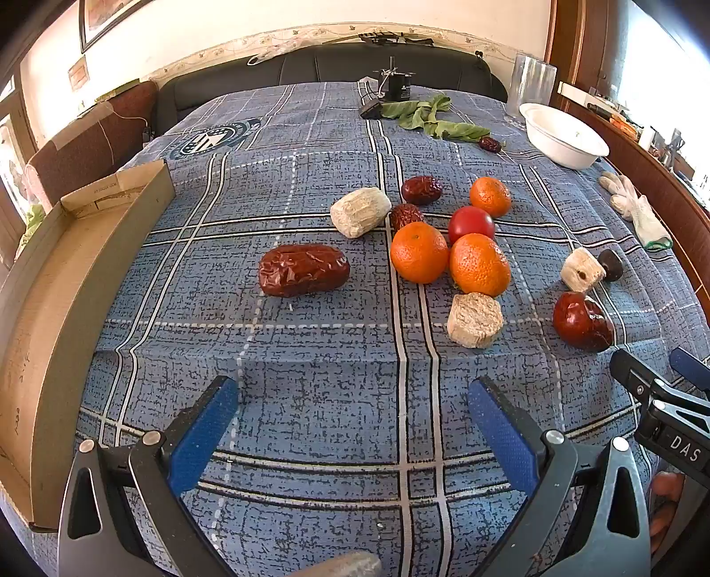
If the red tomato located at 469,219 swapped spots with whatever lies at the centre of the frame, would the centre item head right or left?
Right
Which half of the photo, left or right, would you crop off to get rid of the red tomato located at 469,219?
Right
